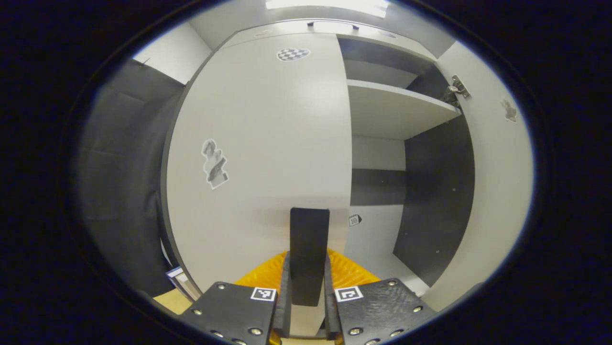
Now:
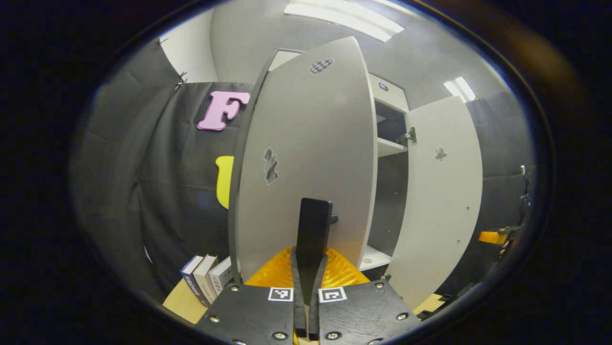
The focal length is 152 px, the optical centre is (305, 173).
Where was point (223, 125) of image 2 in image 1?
hidden
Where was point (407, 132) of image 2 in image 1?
[450, 84]
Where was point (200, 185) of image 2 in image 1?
hidden
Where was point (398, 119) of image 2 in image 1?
[430, 71]
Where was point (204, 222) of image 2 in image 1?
hidden
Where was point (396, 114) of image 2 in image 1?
[424, 66]
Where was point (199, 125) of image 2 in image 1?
hidden
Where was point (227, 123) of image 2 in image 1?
hidden
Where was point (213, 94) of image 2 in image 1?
hidden
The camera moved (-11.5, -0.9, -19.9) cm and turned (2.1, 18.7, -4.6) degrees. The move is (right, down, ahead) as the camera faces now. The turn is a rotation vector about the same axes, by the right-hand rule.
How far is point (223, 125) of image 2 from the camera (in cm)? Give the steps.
In image 1: hidden, so can't triangulate
Estimated depth ≈ 75.2 cm
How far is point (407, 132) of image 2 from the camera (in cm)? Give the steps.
In image 1: (450, 84)
Lens distortion: too large to triangulate
Estimated depth ≈ 43.7 cm
